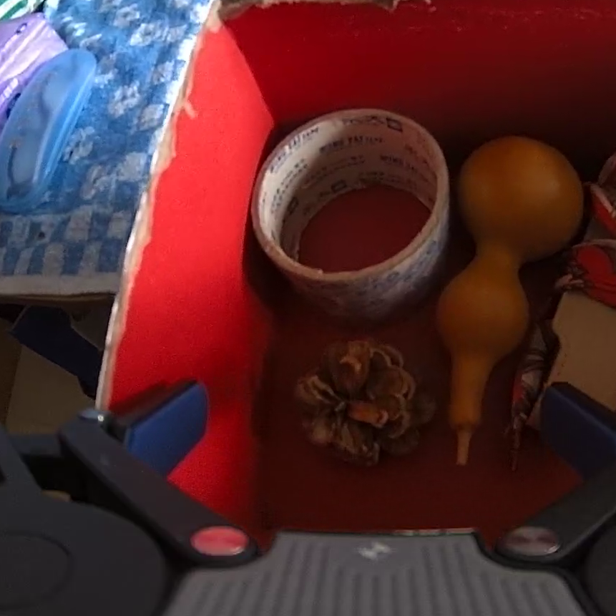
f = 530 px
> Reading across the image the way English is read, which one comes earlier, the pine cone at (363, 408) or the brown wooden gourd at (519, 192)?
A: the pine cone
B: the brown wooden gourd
A
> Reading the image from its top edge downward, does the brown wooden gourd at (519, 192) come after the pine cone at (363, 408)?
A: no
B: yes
A
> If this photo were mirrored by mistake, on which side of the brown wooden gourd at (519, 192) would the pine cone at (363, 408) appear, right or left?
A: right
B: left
A
